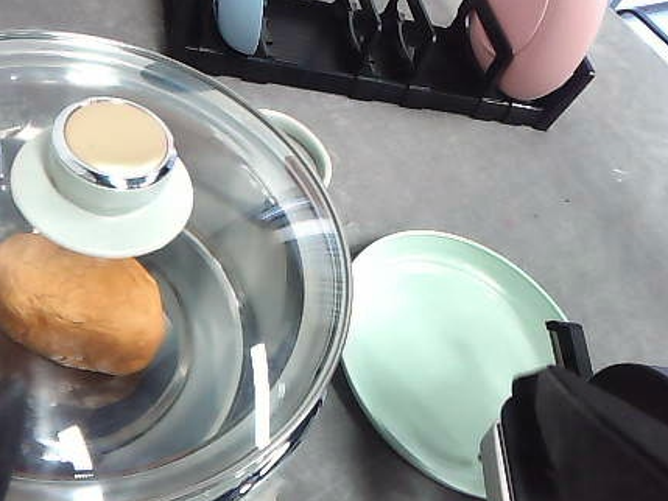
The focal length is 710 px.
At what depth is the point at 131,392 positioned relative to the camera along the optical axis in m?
0.38

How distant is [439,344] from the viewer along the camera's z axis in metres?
0.53

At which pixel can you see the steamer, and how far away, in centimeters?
[56, 315], 31.8 centimeters

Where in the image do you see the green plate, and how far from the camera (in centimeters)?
(444, 350), 52.8 centimeters

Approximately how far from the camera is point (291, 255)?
368 millimetres

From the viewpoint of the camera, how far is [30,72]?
35.2cm

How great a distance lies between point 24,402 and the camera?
0.357 ft

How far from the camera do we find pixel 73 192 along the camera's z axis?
259 mm

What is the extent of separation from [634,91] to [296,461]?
0.68 m

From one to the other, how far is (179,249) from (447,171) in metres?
0.31

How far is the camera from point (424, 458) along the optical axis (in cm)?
45.7

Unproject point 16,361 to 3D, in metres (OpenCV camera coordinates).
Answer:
(-0.166, 0.058, 0.364)

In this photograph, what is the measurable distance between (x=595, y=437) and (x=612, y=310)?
0.57m

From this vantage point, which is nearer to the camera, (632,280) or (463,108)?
(632,280)

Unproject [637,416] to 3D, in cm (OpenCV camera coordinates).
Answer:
(4.1, 2.2, 9.9)

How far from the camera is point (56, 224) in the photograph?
262 mm

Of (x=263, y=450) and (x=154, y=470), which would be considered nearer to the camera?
(x=154, y=470)

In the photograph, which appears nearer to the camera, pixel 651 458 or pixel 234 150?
pixel 651 458

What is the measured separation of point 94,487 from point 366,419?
252 millimetres

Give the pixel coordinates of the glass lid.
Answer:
(243,251)
